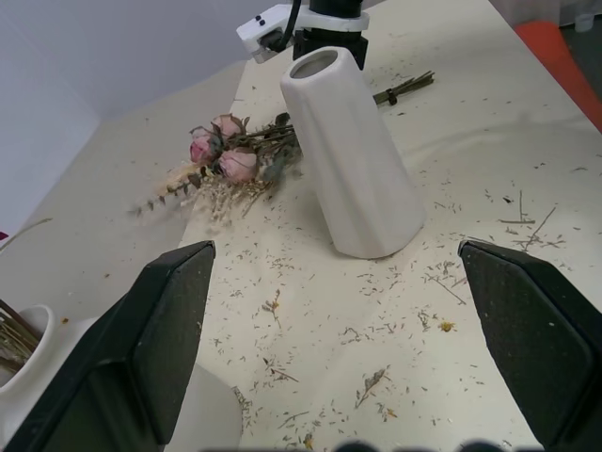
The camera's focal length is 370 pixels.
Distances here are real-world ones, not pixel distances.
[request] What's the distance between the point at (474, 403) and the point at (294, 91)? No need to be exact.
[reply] Roughly 19 centimeters
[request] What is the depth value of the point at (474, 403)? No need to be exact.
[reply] Roughly 19 centimeters
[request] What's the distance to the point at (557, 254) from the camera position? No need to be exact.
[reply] Roughly 22 centimeters
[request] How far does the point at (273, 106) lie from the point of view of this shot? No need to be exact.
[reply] Roughly 52 centimeters
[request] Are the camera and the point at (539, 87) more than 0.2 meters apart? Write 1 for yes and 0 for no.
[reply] 1
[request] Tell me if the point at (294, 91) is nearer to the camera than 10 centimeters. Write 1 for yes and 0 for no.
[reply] 0
